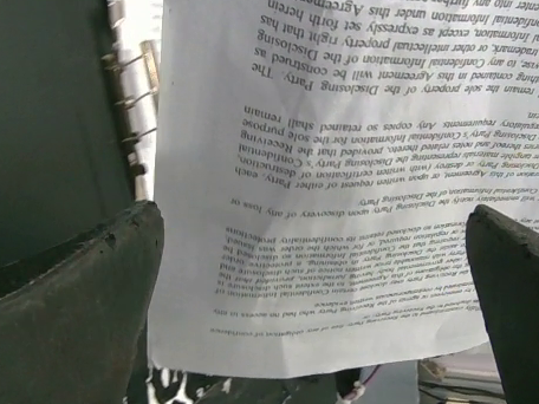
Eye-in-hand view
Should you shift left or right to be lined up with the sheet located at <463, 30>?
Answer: right
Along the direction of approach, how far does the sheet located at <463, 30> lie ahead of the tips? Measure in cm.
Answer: Roughly 2.8 cm.
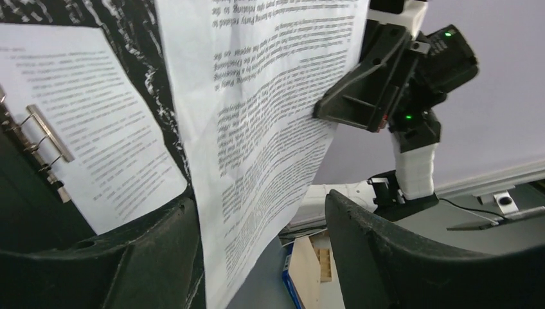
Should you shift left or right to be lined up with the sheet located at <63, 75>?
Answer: left
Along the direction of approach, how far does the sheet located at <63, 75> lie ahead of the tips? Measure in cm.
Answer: Roughly 22.4 cm.
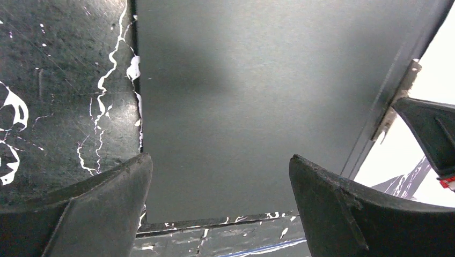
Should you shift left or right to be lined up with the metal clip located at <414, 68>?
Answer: right
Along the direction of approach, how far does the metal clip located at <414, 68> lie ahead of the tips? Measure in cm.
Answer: Roughly 13.7 cm.
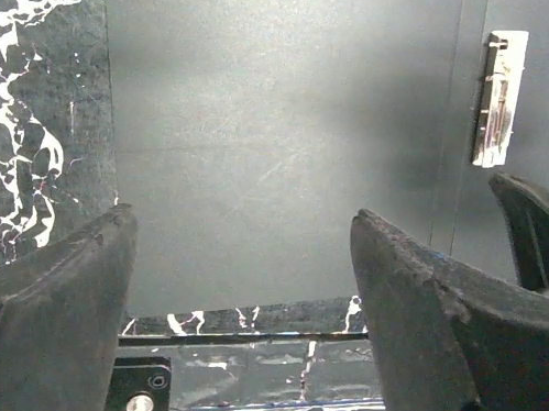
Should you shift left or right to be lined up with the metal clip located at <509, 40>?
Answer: right
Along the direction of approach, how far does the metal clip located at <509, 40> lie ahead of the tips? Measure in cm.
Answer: Roughly 20.0 cm.
